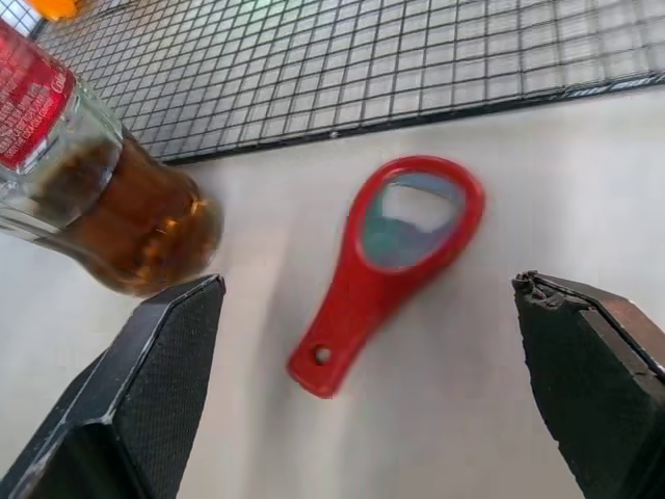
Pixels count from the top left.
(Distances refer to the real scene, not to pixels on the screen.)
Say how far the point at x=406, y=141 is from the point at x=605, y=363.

approximately 11.2 cm

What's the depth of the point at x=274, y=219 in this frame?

approximately 17.1 cm

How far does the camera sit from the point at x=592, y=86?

approximately 14.1 cm

